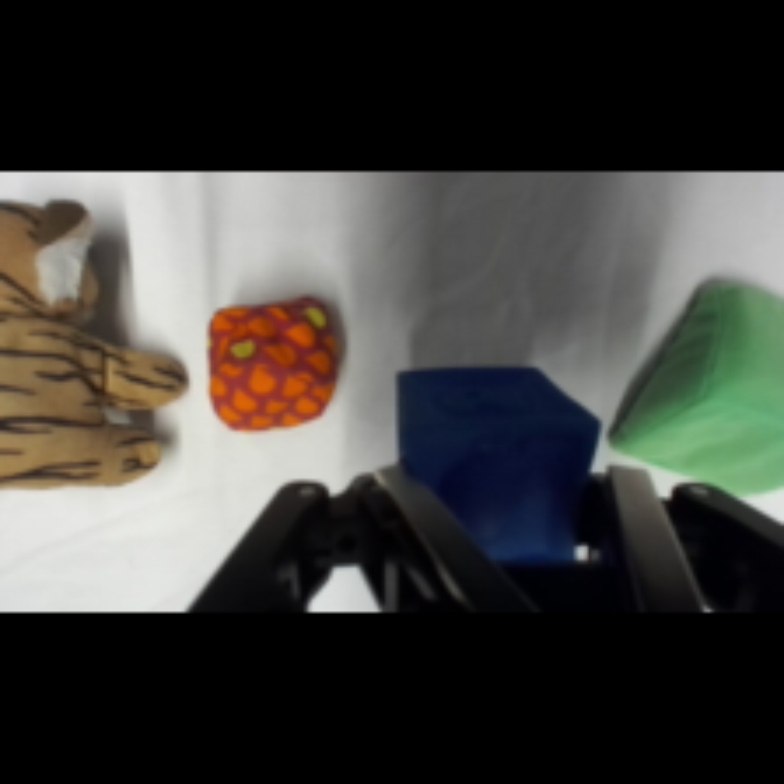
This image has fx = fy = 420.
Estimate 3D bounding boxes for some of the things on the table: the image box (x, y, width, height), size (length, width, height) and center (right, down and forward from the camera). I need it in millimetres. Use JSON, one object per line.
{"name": "orange patterned bean bag", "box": [210, 298, 126, 132], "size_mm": [55, 55, 55], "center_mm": [-52, -14, 201]}

